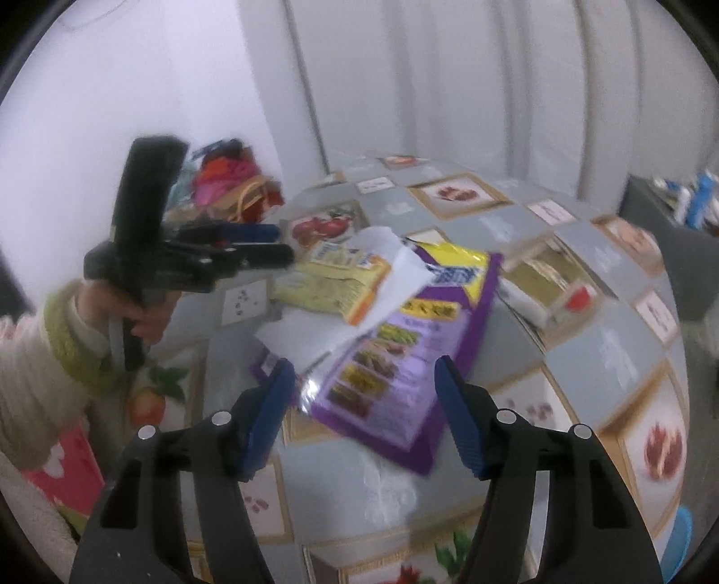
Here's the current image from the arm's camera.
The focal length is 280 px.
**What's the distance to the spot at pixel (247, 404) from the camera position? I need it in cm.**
About 8.2 cm

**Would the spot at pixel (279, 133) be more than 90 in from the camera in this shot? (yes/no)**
No

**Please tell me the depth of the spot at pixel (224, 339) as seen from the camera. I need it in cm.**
About 25.7 cm

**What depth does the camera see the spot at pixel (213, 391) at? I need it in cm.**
About 21.6 cm

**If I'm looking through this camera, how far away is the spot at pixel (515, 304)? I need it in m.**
About 0.226 m

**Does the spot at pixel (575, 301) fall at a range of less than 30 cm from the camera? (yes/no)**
Yes

